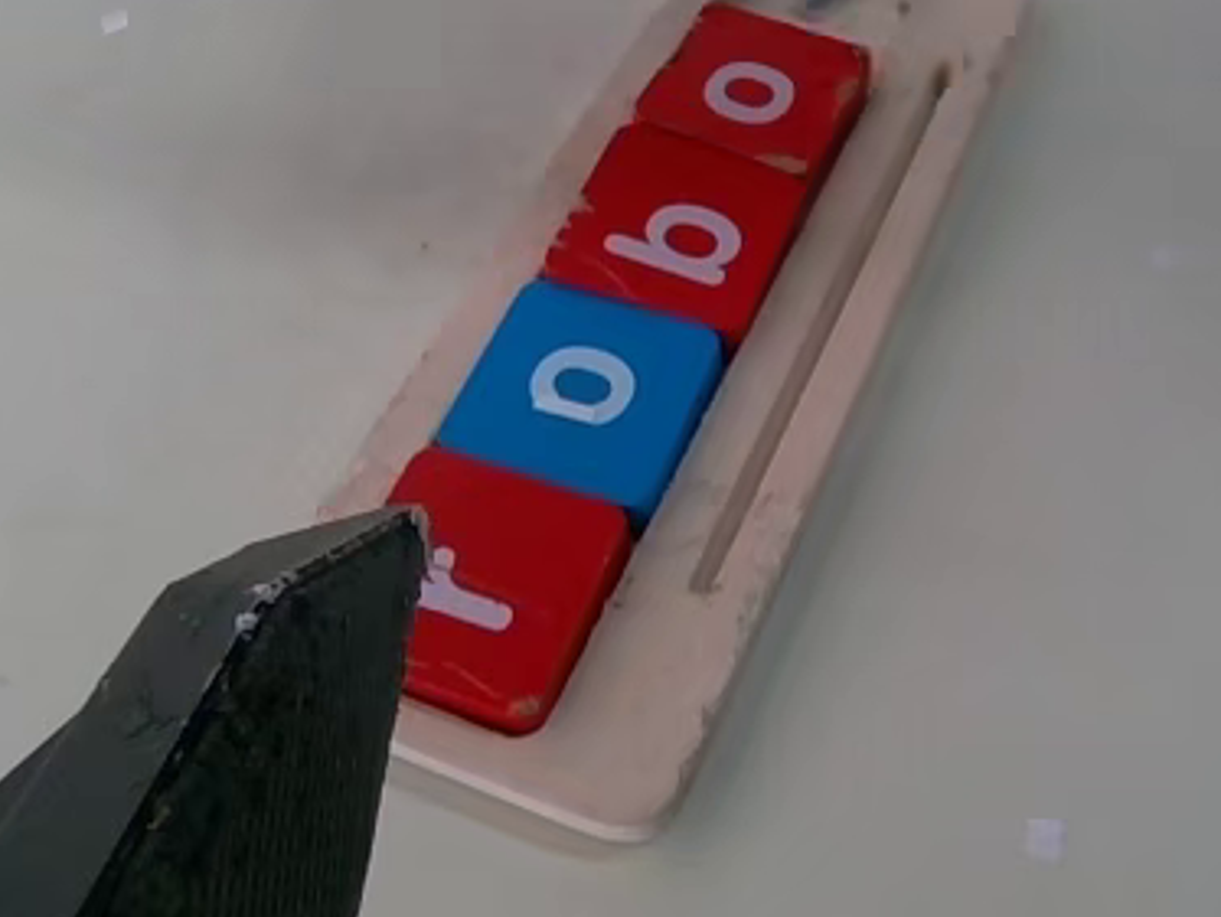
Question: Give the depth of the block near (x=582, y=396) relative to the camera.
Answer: Depth: 18.4 cm.

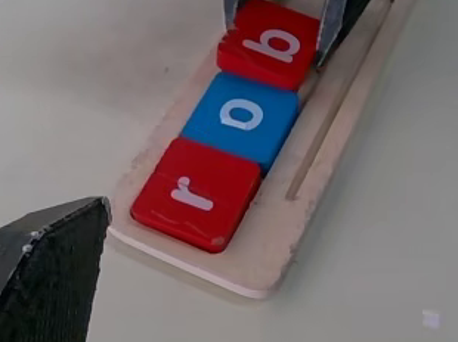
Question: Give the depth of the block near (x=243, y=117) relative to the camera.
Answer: Depth: 19.9 cm.

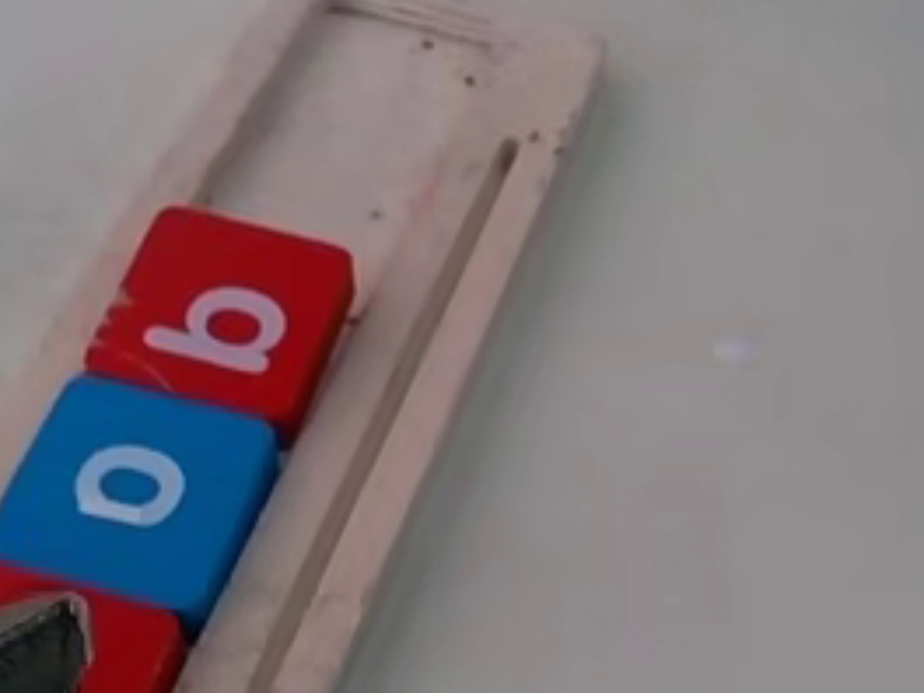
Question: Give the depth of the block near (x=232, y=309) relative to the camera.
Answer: Depth: 20.3 cm.

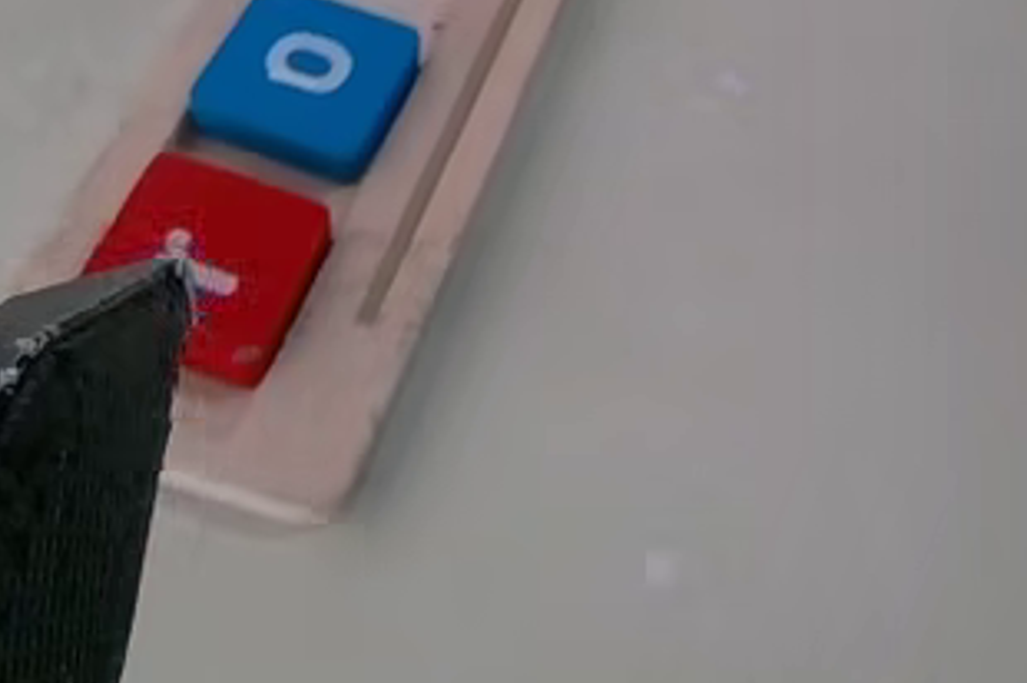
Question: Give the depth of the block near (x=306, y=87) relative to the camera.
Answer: Depth: 22.6 cm.

